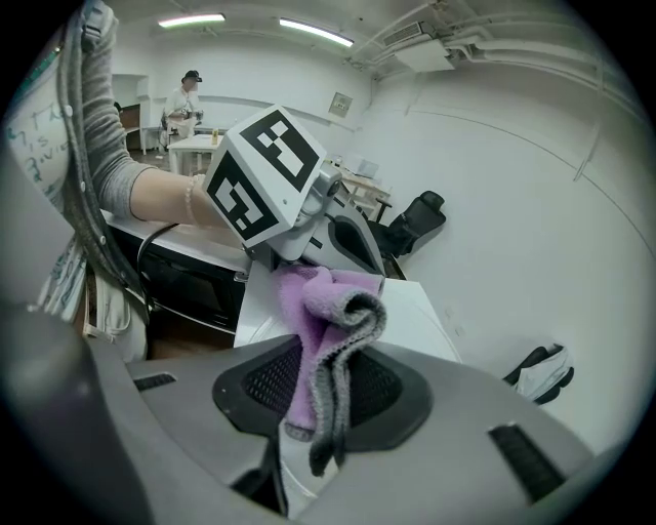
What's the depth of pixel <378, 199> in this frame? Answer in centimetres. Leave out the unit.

173.6

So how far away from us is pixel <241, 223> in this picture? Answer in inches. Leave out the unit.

4.0

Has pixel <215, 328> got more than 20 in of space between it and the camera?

No

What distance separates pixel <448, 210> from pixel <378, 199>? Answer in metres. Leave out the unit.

0.814

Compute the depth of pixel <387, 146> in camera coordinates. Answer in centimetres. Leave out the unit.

233.1

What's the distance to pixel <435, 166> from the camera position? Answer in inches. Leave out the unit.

61.0

